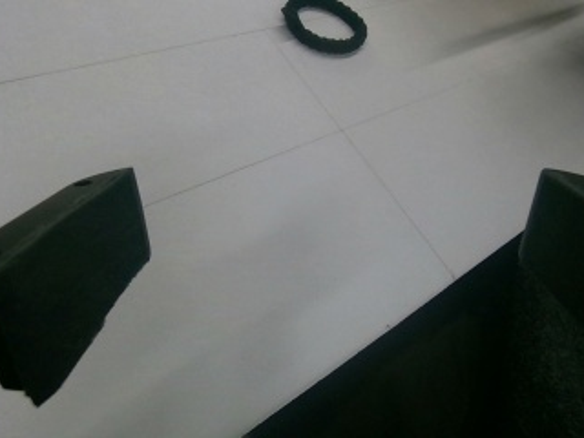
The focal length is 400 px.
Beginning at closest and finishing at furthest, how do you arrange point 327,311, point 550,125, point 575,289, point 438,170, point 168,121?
point 575,289 → point 327,311 → point 168,121 → point 438,170 → point 550,125

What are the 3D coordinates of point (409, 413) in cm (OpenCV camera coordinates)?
(5.3, 8.7, 17.5)

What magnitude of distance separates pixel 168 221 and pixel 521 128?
0.825 feet

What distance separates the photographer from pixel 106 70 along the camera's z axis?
0.219m

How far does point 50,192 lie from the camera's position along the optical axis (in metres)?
0.179

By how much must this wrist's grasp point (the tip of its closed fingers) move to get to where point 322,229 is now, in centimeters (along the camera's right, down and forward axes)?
(0.7, 1.0, 9.6)

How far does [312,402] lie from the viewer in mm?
163

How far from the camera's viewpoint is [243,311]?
0.174 m

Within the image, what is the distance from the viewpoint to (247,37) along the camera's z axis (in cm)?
25.7

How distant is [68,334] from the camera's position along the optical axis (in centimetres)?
6.9

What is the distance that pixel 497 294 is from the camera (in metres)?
0.217

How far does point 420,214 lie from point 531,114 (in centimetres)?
15.0

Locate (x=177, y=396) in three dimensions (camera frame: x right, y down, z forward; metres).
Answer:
(-0.043, 0.068, 0.152)

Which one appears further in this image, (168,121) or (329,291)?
(168,121)

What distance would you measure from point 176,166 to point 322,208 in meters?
0.077

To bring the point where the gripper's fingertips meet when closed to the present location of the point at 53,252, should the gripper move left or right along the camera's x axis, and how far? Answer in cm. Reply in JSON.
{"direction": "left", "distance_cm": 4.6}

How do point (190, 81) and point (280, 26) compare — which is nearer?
point (190, 81)

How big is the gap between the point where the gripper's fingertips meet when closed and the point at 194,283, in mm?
90

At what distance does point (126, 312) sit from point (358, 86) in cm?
19.4

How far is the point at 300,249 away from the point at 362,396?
0.072 m

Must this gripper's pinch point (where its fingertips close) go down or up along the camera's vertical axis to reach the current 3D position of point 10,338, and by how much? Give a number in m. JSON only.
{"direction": "down", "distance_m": 0.021}

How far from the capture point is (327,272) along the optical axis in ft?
0.630

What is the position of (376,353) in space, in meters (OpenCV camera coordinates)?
(0.039, 0.061, 0.180)

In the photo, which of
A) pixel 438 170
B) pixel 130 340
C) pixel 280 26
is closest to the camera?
pixel 130 340

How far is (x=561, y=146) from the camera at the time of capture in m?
0.281

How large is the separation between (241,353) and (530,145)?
24.4 cm

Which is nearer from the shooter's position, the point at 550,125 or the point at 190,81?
the point at 190,81
